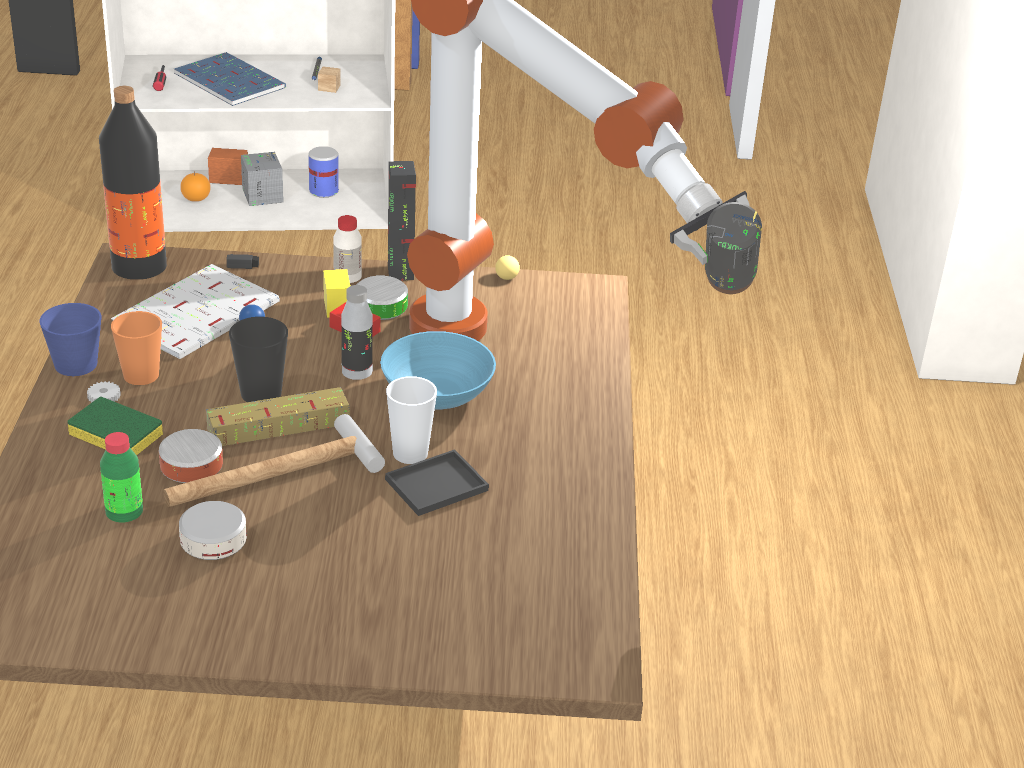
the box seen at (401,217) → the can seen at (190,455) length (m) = 0.6
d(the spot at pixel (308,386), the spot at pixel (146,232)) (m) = 0.4
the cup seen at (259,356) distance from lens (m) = 2.4
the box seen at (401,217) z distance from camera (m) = 2.7
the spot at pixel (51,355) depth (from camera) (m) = 2.4
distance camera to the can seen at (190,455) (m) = 2.3
